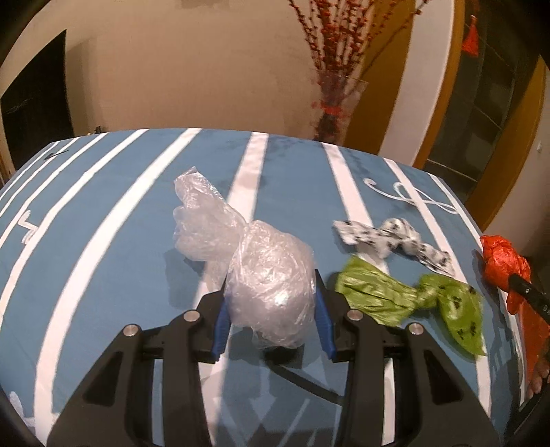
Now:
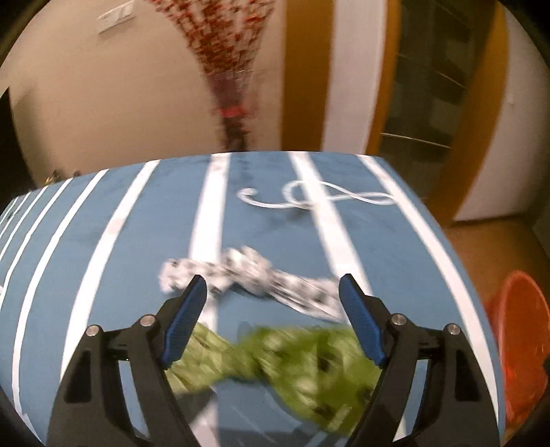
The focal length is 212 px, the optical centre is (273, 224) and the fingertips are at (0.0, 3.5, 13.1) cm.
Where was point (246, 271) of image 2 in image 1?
[408, 235]
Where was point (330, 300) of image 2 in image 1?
[447, 264]
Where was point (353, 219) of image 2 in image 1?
[440, 219]
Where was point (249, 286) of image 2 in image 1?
[408, 247]
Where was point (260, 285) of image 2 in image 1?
[416, 246]
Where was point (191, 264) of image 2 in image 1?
[362, 225]
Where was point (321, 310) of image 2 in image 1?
[443, 270]
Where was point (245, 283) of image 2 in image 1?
[406, 244]
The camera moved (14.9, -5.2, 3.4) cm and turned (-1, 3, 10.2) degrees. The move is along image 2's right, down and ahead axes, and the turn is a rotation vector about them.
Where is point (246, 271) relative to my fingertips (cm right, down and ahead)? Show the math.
In image 1: (408, 235)
Lens distortion: too large to triangulate
Depth: about 15.8 cm
Right of the camera = (x - centre x) * depth / focal length = (246 - 273) * 15.8 / 212 = -2.0 cm
Down from the camera = (y - centre y) * depth / focal length = (271 - 224) * 15.8 / 212 = 3.5 cm
From the fingertips = (right, down, depth) - fingertips = (-2.0, 3.5, 15.8) - (0.0, 3.5, 13.1) = (-2.0, 0.0, 2.7) cm
Would closing now pinch that exact spot? no
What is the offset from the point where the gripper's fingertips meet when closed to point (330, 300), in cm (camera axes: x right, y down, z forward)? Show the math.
In image 1: (447, 264)
Lens distortion: too large to triangulate
Depth: about 15.3 cm
Right of the camera: about 4.4 cm
Down from the camera: about 5.9 cm
From the fingertips = (right, down, depth) - fingertips = (4.4, 5.9, 15.3) - (0.0, 3.5, 13.1) = (4.4, 2.4, 2.2) cm
Would closing now pinch that exact spot? no
